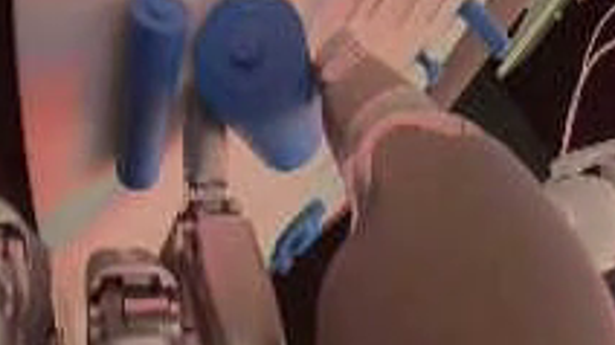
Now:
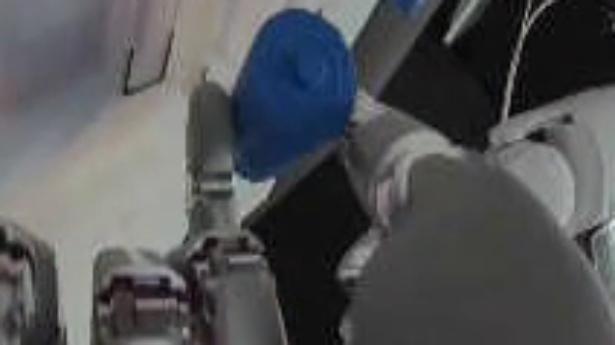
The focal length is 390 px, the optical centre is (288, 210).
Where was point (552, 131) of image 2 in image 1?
[607, 167]
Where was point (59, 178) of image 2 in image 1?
[235, 165]
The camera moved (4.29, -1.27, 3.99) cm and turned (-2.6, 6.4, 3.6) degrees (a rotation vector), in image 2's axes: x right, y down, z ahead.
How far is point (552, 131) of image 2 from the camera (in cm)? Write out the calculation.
Same point in image 1: (607, 167)
Lens distortion: too large to triangulate
Estimated depth ~ 33.0 cm
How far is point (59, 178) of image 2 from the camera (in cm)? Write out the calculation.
Same point in image 1: (235, 165)
Lens distortion: too large to triangulate
Estimated depth ~ 13.5 cm
